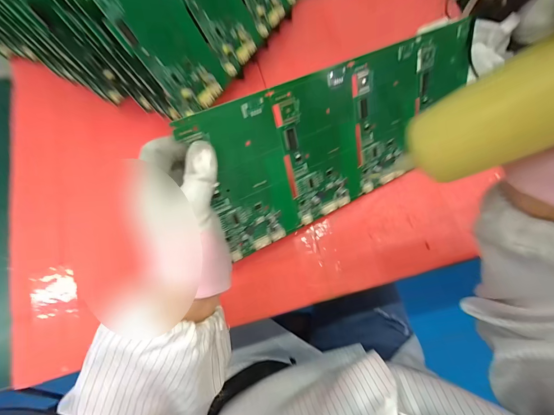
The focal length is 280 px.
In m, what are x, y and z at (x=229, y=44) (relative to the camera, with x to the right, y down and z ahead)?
(-0.056, -0.190, 0.330)

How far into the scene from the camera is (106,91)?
0.314 metres

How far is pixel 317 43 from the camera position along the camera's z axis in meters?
0.420

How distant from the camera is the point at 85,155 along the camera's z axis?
0.352m

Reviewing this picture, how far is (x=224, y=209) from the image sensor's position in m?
0.249

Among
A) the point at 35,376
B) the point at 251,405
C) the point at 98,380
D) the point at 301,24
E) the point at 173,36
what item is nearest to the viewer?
the point at 98,380

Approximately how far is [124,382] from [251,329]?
0.309 m

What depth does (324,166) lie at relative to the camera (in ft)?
0.927

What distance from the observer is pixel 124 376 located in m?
0.196

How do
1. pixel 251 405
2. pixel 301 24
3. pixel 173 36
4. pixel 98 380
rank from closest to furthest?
pixel 98 380, pixel 251 405, pixel 173 36, pixel 301 24

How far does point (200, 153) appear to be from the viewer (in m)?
0.208

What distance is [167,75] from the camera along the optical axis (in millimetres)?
277

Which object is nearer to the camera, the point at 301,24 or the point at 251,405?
the point at 251,405

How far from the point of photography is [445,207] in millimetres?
336

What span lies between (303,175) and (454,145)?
0.137 meters

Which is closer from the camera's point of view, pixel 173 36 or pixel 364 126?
pixel 364 126

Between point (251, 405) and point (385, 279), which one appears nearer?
point (251, 405)

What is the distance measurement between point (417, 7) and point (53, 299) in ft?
2.000

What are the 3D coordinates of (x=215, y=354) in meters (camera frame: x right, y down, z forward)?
(-0.048, 0.115, 0.217)

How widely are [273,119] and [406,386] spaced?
0.243 meters

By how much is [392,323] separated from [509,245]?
0.337 meters

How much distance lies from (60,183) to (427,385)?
0.423m

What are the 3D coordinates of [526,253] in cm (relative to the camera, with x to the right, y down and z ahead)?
(15.9, 3.0, 18.1)
